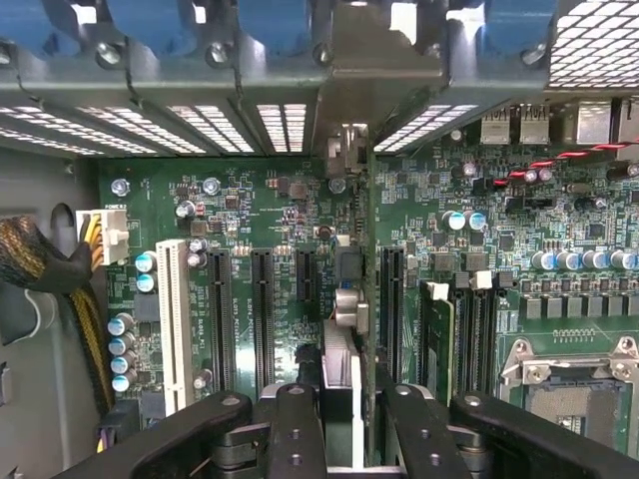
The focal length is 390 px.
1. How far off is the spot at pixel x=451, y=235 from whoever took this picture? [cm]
19.1 centimeters or so.
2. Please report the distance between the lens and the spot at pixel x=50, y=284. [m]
0.123 meters.
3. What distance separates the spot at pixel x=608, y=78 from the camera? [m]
Around 0.139 meters.
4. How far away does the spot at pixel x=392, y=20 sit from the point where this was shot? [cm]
Around 7.4 centimeters.
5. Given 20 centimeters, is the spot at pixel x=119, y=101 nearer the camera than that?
yep
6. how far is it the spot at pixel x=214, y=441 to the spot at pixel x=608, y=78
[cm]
17.3 centimeters
